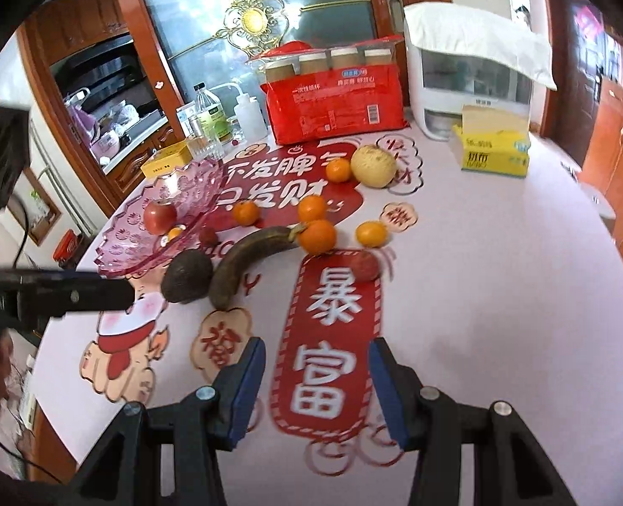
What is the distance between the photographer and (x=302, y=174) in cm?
44.5

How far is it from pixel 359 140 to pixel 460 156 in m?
0.212

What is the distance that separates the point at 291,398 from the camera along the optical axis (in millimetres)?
206

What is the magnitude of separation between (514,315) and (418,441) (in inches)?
9.06

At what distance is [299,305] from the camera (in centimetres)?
27.1

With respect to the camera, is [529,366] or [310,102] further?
[310,102]

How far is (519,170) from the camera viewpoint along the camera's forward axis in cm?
32.5

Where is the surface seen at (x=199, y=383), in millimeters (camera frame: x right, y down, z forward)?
(-120, 135, 229)

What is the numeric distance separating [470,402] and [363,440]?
0.099 metres

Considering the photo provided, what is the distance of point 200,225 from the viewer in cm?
32.7

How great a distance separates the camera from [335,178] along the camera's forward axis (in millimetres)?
390

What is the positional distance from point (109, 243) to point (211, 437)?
0.461m

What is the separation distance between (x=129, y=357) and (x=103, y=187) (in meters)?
1.281

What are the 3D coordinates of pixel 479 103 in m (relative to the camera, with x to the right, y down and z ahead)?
(0.300, -0.281, 0.341)

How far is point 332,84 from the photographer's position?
16.99 inches

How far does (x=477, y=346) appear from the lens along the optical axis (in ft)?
0.642

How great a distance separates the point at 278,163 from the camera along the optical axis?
0.496 meters

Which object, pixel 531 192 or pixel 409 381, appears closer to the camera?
pixel 409 381

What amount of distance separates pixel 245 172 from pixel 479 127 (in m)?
0.456

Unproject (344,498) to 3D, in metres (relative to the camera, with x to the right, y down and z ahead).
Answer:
(0.026, 0.194, 0.136)

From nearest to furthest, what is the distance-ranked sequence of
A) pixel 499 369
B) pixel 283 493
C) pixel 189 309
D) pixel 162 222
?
pixel 283 493 < pixel 499 369 < pixel 189 309 < pixel 162 222

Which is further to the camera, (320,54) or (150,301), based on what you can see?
(320,54)

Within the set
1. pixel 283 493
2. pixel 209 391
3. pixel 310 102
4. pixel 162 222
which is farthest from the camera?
pixel 310 102
